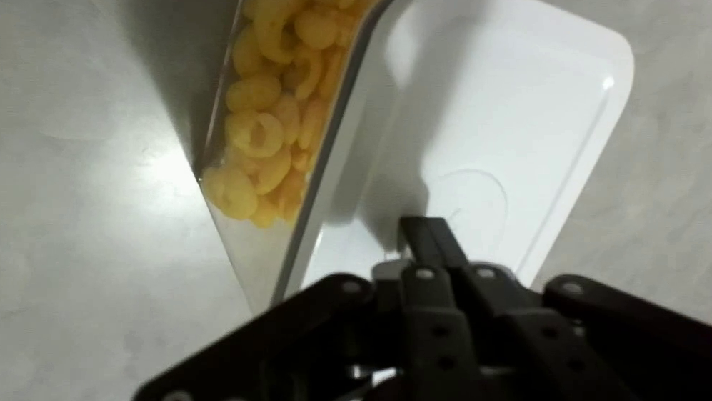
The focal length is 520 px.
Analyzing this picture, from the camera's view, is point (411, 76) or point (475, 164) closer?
point (411, 76)

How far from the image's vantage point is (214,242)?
33.4 cm

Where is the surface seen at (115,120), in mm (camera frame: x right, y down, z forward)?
(-126, -42, 270)

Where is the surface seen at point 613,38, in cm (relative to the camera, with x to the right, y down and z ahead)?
(8.1, -5.1, 17.0)

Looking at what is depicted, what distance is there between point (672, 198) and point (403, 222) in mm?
511

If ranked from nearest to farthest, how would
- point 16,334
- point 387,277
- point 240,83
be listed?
1. point 387,277
2. point 240,83
3. point 16,334

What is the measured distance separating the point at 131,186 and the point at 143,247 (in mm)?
42

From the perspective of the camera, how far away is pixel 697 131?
523 millimetres

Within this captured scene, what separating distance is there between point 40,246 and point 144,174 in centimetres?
6.9

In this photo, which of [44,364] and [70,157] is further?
[44,364]

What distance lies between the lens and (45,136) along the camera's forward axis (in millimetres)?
259

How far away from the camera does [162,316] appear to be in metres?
0.343

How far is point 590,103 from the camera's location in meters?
0.178

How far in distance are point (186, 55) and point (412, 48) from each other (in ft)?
0.546

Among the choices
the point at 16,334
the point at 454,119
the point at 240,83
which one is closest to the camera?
the point at 454,119

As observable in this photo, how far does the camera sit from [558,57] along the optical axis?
0.164 metres

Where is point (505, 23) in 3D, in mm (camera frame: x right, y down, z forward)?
(43, -50, 151)

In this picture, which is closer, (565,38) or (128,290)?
(565,38)

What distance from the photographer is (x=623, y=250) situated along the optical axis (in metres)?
0.574

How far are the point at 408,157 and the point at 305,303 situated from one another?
6.5 cm

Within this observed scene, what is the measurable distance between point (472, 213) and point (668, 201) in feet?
1.574

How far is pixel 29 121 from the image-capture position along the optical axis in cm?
25.2

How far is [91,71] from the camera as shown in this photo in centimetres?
25.4
